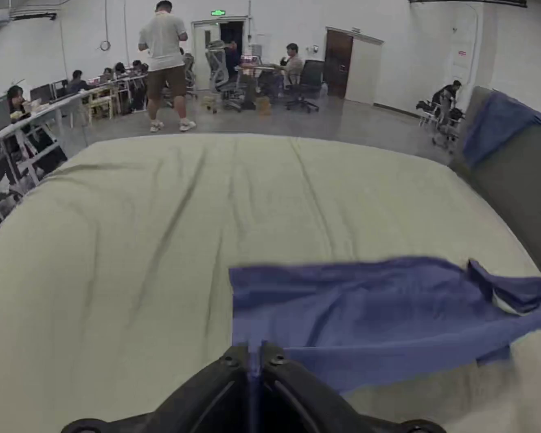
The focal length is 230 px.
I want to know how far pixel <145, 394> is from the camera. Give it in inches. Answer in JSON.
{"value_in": 8.4}
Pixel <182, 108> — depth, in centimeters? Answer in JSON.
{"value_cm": 248.8}
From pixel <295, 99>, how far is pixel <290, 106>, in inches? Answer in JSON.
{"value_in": 8.9}
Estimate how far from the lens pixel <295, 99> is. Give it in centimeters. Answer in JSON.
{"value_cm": 410.1}
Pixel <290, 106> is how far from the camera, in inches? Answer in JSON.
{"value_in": 159.4}
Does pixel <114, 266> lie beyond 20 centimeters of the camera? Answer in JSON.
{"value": true}
